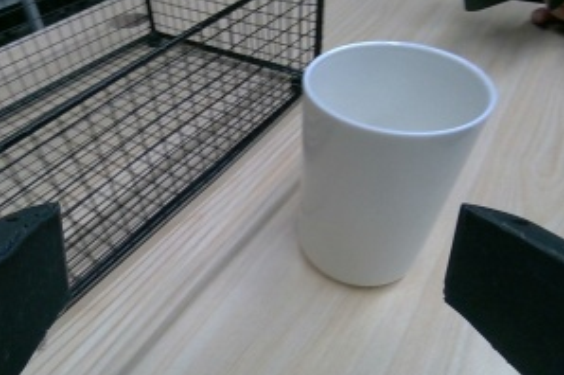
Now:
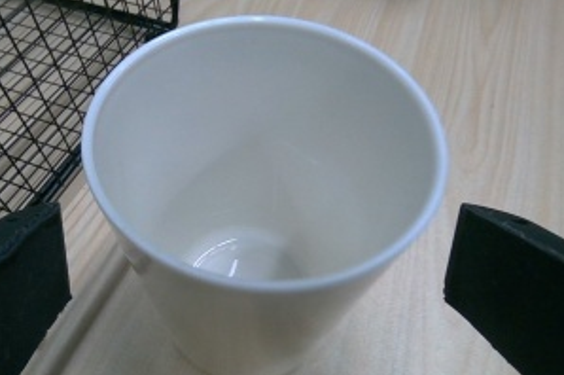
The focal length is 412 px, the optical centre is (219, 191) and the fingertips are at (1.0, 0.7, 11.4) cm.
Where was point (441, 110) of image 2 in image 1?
[525, 147]
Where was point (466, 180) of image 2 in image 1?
[542, 195]
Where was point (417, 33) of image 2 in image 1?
[509, 93]
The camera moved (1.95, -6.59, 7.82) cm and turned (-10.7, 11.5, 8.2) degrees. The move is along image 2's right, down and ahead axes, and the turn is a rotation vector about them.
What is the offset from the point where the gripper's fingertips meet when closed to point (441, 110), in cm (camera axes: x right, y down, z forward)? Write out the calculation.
Same point in image 1: (525, 147)
Lens distortion: small
With the camera's turn undone = (525, 147) rotated by (10.7, -11.5, -8.2) degrees = (409, 41)
Shift in y = 41 - 110 = -69 px
Pixels from centre = 41 - 191 = -150 px
Depth = (focal length × move down - pixels from centre × move ahead) / shift = (412 × (-6.59) - (-150) × 7.82) / (-69) = (-2715.08 - (-1173)) / (-69) = -1542.08 / (-69) = 22.3 cm
Right of the camera = (x - centre x) × depth / focal length = (441 - 219) × 22.3 / 412 = 12.0 cm
Down from the camera = (y - centre y) × depth / focal length = (110 - 191) × 22.3 / 412 = -4.4 cm
Offset = (right, down, depth) - fingertips = (12.0, -4.4, 22.3) - (1.0, 0.7, 11.4) = (11.0, -5.1, 10.9) cm
Between the fingers? no
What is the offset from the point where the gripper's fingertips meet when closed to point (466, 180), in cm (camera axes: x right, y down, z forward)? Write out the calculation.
Same point in image 1: (542, 195)
Lens distortion: small
With the camera's turn undone = (542, 195) rotated by (10.7, -11.5, -8.2) degrees = (424, 85)
Shift in y = 85 - 180 = -95 px
Pixels from centre = 85 - 191 = -106 px
Depth = (focal length × move down - pixels from centre × move ahead) / shift = (412 × (-6.59) - (-106) × 7.82) / (-95) = (-2715.08 - (-828.92)) / (-95) = -1886.16 / (-95) = 19.9 cm
Right of the camera = (x - centre x) × depth / focal length = (466 - 219) × 19.9 / 412 = 11.9 cm
Down from the camera = (y - centre y) × depth / focal length = (180 - 191) × 19.9 / 412 = -0.5 cm
Offset = (right, down, depth) - fingertips = (11.9, -0.5, 19.9) - (1.0, 0.7, 11.4) = (10.9, -1.2, 8.5) cm
Between the fingers? no
